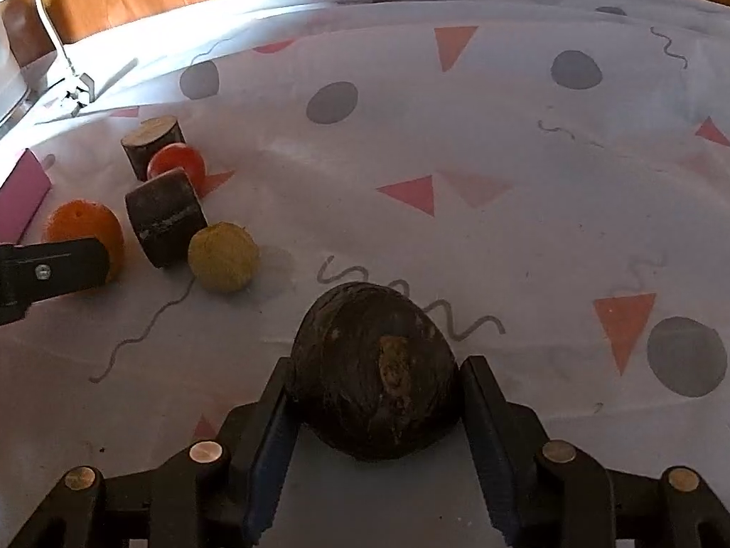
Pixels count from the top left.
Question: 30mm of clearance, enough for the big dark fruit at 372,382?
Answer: no

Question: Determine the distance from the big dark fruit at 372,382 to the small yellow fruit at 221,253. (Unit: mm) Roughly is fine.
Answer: ~74mm

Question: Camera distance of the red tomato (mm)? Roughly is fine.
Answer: ~186mm

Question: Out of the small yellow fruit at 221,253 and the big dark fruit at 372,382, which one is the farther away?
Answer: the small yellow fruit

